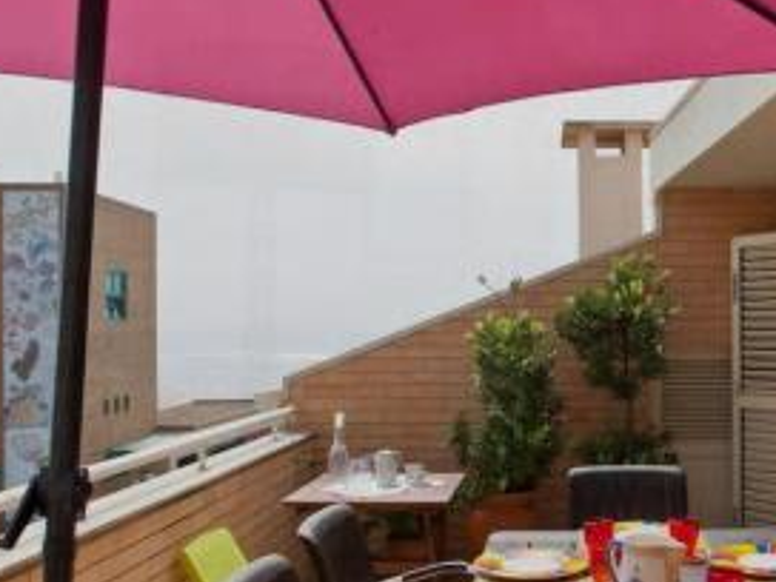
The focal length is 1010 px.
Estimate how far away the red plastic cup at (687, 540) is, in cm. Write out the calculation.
Endpoints: (686, 516), (686, 561)
Real span: about 12.5 cm
Apparent span = 561 - 516 = 45 px
Distance = focal length * real span / apparent span = 1010 * 12.5 / 45 = 280.6 cm
